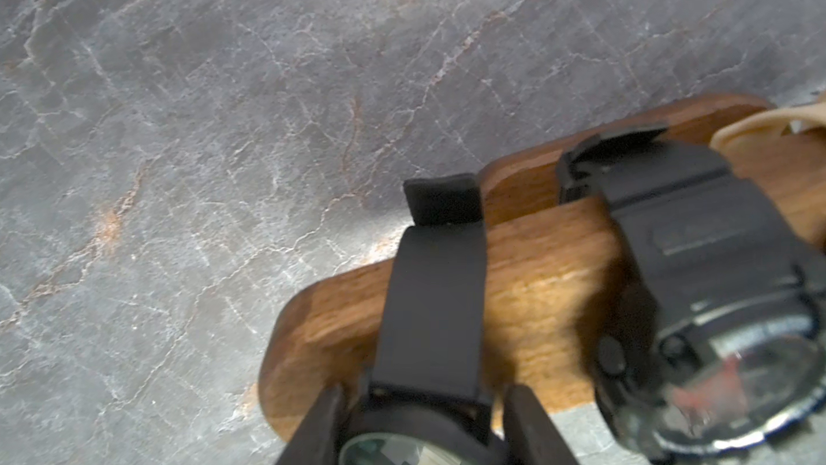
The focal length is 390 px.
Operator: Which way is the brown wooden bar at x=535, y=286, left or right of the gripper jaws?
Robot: right
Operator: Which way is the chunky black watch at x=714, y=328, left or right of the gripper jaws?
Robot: right
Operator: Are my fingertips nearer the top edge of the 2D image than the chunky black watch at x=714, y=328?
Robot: no
